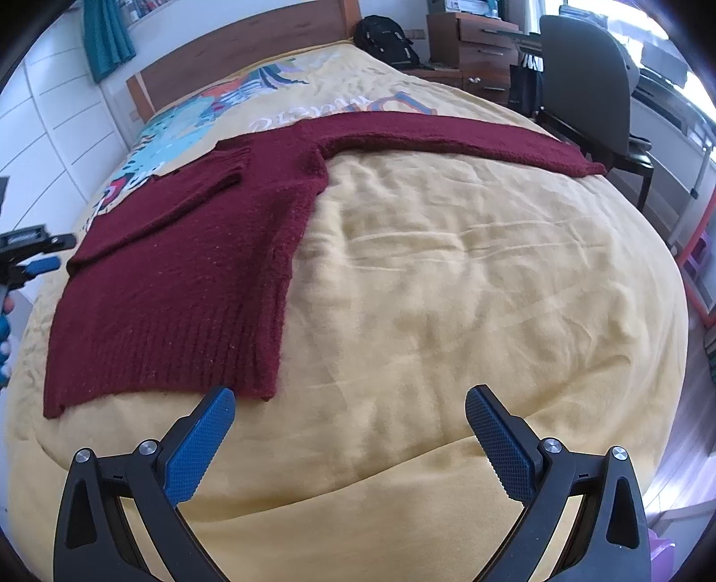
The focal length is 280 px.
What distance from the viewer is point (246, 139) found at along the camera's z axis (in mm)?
395

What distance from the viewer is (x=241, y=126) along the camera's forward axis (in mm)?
528

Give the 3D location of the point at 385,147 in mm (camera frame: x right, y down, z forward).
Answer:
(40, -194, 301)

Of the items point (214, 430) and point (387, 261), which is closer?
point (214, 430)

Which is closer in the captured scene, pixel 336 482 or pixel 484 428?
pixel 484 428

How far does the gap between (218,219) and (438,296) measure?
0.238 m

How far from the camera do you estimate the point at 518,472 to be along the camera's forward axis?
0.060 meters

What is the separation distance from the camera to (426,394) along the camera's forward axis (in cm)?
15.8

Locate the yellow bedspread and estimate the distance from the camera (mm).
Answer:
(448, 278), 198 mm

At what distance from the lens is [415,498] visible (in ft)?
0.398

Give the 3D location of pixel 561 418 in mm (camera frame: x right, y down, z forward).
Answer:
(133, 73, 128)

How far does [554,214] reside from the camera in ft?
0.706

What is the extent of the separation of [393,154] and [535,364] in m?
0.273

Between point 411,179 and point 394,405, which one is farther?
point 411,179

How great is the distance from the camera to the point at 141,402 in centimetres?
17.4

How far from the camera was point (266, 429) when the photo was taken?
0.517 ft

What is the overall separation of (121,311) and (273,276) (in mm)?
211
